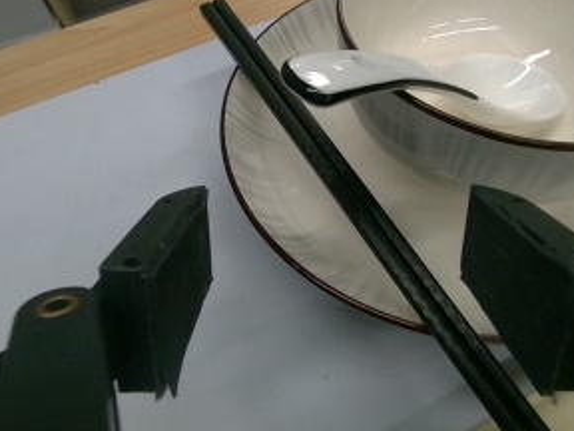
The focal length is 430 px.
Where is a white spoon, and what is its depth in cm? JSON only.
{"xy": [515, 94], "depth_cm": 16.8}
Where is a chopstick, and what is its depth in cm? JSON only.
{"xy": [505, 404], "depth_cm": 10.9}
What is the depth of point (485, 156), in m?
0.114
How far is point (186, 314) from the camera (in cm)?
8.3
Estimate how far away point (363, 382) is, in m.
0.145
